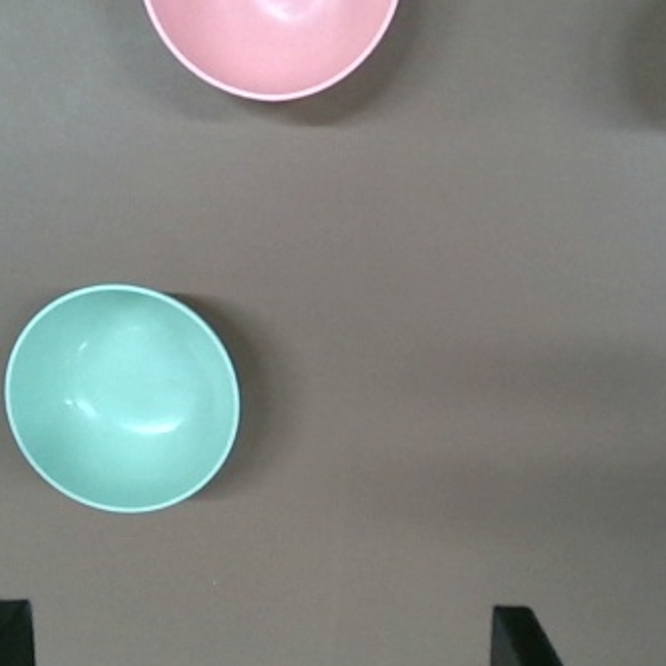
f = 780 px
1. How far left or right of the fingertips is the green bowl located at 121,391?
11.1 centimetres left.
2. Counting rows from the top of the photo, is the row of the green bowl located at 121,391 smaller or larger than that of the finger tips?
Smaller.
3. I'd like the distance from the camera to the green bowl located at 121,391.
~49.0 centimetres.
